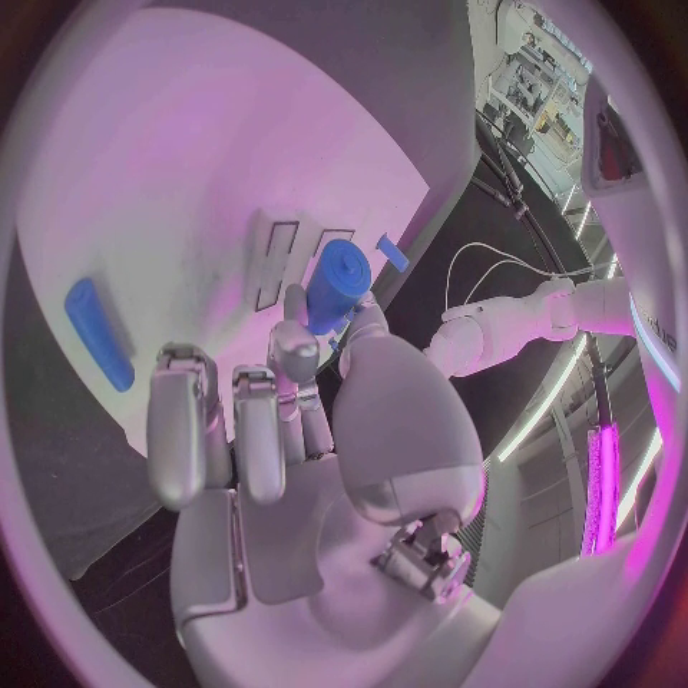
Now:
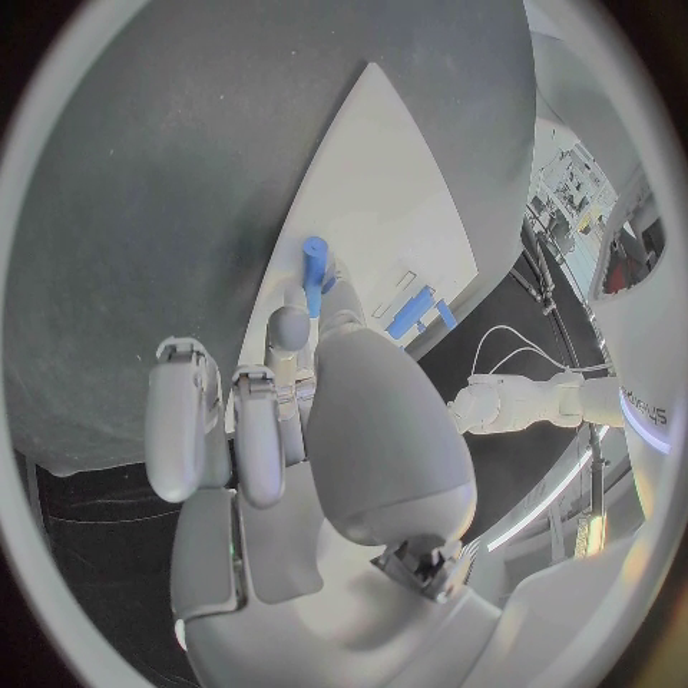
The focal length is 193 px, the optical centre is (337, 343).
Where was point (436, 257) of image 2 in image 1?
[340, 187]
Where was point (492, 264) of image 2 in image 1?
[445, 177]
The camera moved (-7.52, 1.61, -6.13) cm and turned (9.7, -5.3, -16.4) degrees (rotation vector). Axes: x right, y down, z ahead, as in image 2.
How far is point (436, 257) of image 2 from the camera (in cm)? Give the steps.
Same point in image 1: (340, 187)
Lens distortion: too large to triangulate
Depth by eye: about 19.0 cm
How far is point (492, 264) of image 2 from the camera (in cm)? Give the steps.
Same point in image 1: (445, 177)
Lens distortion: too large to triangulate
Depth by eye: about 33.8 cm
